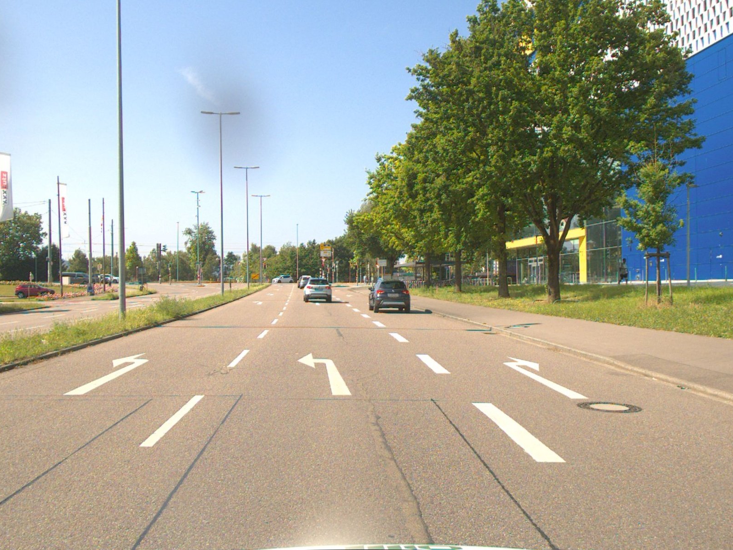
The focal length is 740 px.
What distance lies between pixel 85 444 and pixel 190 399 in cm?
259

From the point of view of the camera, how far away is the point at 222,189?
165 ft

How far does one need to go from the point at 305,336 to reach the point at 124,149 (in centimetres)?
887

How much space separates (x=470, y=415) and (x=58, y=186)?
71.2m

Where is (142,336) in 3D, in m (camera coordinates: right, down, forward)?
(-5.65, 1.47, 18.65)

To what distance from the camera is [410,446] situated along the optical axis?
6.77m

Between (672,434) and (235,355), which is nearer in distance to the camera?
(672,434)

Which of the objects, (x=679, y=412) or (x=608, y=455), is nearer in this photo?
(x=608, y=455)

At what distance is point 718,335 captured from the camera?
53.8ft

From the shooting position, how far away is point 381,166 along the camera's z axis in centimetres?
6768

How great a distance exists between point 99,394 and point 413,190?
35.6m

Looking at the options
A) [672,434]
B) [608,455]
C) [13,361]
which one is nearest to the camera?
[608,455]

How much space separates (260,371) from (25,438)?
5.14 meters

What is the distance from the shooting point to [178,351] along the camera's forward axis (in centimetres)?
1509

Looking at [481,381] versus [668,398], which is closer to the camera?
[668,398]

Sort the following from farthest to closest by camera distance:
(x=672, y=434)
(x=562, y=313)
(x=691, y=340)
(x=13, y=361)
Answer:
(x=562, y=313)
(x=691, y=340)
(x=13, y=361)
(x=672, y=434)

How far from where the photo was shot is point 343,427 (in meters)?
7.36

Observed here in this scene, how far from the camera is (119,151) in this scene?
74.4 feet

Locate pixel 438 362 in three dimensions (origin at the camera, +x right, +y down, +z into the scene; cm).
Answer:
(130, 152, 1347)

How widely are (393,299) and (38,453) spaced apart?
2789cm

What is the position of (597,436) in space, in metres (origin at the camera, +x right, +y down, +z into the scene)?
(2.26, 1.50, 7.26)

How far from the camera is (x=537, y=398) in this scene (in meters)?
9.56

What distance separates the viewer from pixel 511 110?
100 feet
